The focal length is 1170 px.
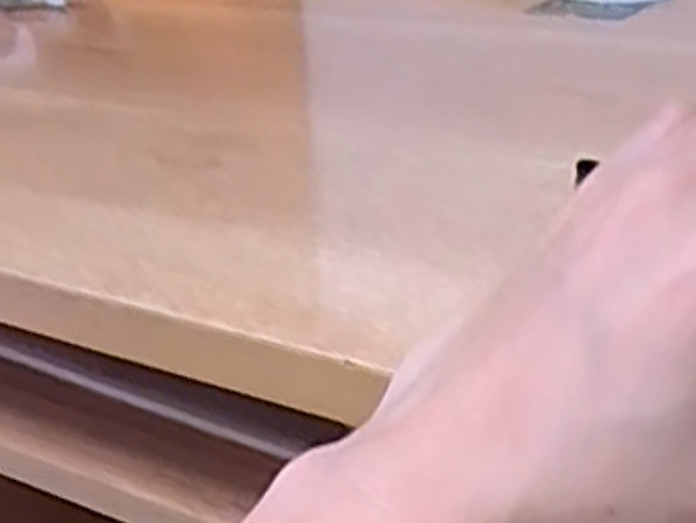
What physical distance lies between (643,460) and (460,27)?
0.570 metres

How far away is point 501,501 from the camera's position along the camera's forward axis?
0.217 metres

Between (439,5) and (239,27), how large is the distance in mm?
171

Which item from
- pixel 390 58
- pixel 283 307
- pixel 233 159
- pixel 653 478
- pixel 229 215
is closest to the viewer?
pixel 653 478

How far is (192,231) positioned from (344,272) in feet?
0.209

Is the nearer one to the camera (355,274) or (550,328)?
(550,328)

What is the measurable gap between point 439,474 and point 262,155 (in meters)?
0.234

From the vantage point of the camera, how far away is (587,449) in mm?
214

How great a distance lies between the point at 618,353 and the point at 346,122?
720 mm

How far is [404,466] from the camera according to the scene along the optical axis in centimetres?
22.6

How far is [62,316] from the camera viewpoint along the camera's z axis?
456 millimetres

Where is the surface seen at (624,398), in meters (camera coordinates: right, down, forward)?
(0.050, 0.025, 0.212)

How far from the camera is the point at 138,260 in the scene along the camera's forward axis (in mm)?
351

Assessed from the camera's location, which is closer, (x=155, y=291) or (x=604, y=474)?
(x=604, y=474)

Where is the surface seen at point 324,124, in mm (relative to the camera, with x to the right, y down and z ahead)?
(-19, -108, 932)

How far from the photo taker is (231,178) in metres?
0.413

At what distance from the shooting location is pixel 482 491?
8.58 inches

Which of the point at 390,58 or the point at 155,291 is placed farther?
the point at 390,58

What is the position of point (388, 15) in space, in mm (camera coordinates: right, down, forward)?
(27, -169, 814)

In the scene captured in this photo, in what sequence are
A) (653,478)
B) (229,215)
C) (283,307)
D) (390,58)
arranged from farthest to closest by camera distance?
1. (390,58)
2. (229,215)
3. (283,307)
4. (653,478)

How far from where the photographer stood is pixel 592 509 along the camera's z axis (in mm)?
216

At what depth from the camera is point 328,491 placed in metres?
0.229
